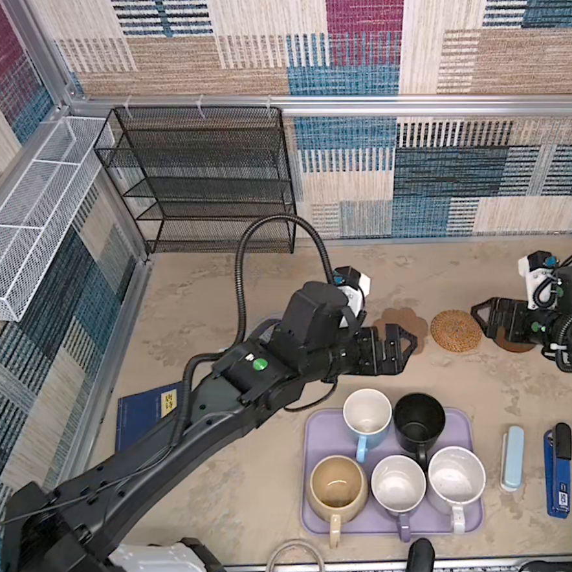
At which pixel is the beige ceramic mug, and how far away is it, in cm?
(338, 485), 85.0 cm
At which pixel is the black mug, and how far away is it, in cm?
(419, 417), 87.2 cm
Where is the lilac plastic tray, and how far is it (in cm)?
(365, 471), 79.7 cm
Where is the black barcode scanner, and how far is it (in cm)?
(419, 563), 72.9 cm
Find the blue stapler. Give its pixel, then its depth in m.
(558, 476), 0.855 m
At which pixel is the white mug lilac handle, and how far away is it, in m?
(398, 482), 0.836 m
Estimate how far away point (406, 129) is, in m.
1.033
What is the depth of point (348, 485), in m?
0.844
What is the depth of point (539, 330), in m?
0.735
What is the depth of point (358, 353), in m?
0.647
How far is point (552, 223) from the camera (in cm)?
124.3
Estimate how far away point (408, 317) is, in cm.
108.9
